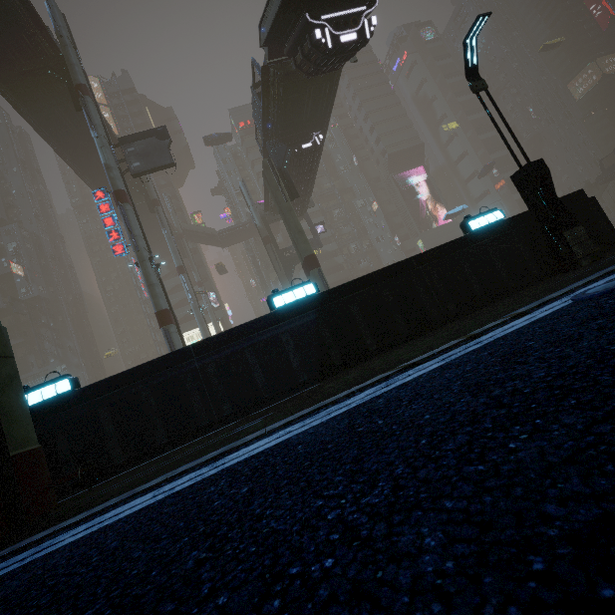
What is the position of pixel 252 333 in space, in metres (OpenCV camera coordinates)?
(-1.31, 0.62, 7.58)

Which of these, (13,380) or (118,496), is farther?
(13,380)

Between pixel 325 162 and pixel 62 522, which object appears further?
pixel 325 162

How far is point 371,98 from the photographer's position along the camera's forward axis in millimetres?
70527

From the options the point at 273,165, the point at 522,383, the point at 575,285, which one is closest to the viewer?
the point at 522,383

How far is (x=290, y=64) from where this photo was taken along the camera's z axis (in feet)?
64.7

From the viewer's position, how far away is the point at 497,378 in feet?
7.30

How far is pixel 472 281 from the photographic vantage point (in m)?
8.39

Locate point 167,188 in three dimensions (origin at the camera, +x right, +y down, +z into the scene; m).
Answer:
(-28.84, -24.46, 65.36)

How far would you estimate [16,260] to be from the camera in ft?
188

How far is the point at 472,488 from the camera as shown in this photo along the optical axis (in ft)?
3.70

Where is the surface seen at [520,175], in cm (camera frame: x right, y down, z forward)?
(569, -351, 860)

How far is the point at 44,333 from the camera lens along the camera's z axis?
2290 inches

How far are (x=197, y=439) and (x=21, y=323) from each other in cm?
7191

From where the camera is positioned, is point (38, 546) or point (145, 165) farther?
point (145, 165)

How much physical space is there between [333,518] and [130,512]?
256 centimetres

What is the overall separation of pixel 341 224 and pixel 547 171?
61.5 m

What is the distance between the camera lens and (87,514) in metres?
3.56

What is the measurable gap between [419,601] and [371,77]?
89421mm

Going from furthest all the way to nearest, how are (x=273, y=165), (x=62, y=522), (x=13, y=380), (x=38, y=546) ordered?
(x=273, y=165)
(x=13, y=380)
(x=62, y=522)
(x=38, y=546)

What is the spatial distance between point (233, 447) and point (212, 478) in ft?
3.44

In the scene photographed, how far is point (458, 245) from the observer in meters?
8.74

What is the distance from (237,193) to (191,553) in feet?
228
